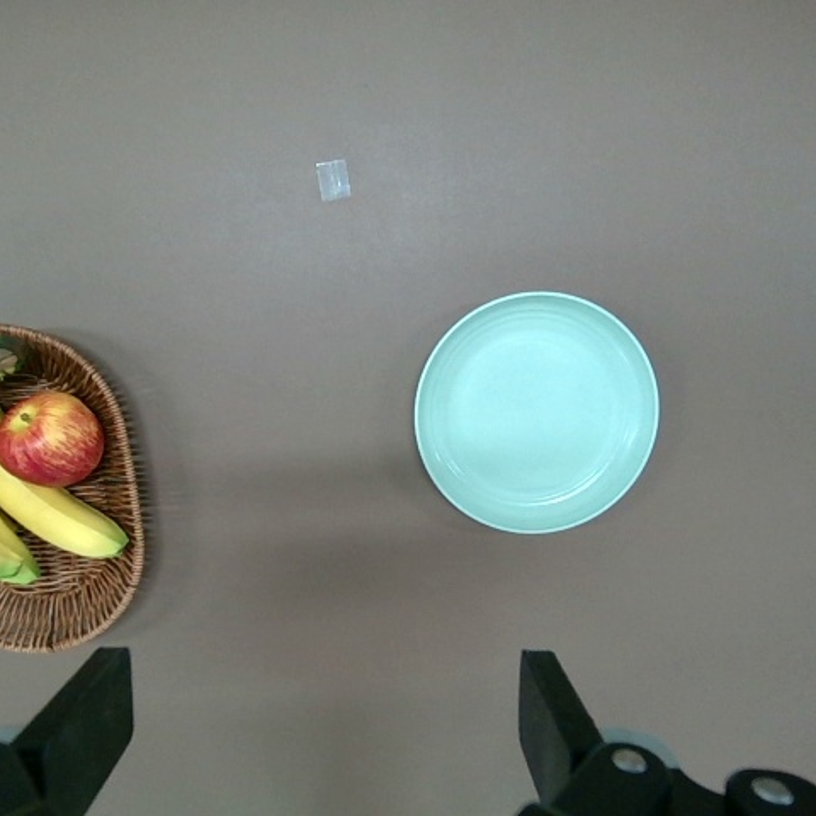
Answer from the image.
If the robot picked up the small pale scrap @ (332, 170), it would carry it to the pale mint-green plate @ (536, 391) by moving it to the right in the frame.
The pale mint-green plate @ (536, 391) is the target; the vertical direction the small pale scrap @ (332, 170) needs to travel in the image is down.
